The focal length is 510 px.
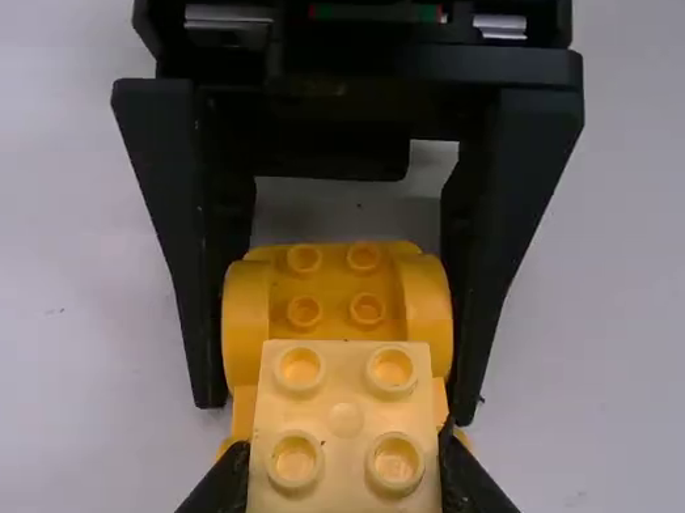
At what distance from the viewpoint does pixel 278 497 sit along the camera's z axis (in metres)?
0.083

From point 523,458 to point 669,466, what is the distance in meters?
0.040

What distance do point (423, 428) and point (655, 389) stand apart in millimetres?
95

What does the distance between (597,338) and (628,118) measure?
0.347 ft

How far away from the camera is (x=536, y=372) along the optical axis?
5.82 inches

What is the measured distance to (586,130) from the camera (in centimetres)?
20.5

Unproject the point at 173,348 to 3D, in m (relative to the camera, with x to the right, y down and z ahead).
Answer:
(-0.050, 0.027, 0.150)

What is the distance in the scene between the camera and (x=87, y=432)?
135 millimetres

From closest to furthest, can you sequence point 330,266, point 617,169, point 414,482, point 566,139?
point 414,482 → point 566,139 → point 330,266 → point 617,169

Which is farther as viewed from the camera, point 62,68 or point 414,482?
point 62,68

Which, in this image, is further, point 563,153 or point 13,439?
point 13,439

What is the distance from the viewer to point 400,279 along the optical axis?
125mm

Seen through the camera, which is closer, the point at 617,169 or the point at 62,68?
the point at 617,169

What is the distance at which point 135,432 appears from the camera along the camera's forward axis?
13.6 cm

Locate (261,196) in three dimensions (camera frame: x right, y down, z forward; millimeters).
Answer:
(-29, -21, 182)

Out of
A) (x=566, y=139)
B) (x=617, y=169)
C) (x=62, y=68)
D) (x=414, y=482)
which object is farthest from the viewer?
(x=62, y=68)

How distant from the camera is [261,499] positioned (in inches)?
3.26

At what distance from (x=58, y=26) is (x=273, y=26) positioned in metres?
0.175

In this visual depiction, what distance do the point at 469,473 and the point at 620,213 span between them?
0.141 meters

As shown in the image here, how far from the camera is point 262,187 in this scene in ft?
0.603

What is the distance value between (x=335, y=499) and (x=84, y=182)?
0.153 m

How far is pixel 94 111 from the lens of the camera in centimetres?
20.5

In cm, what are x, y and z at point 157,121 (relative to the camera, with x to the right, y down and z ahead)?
(-4.1, -3.0, 11.5)
